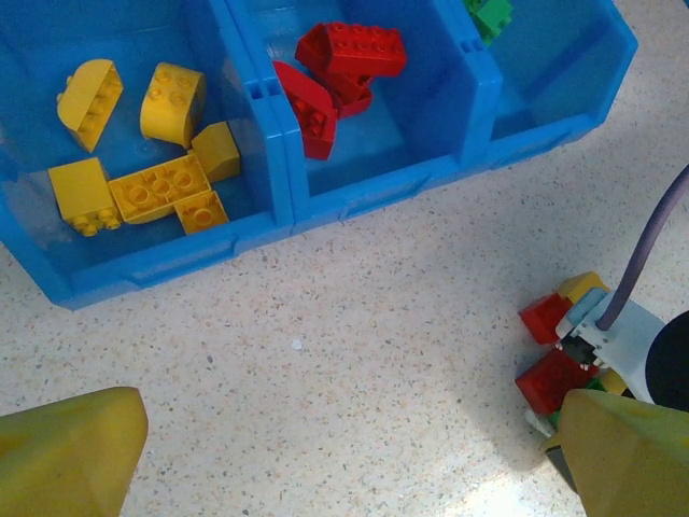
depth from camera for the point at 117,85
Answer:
Its depth is about 330 mm.
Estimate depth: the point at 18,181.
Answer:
Its depth is about 227 mm.
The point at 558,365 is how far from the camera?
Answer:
Maybe 340 mm.
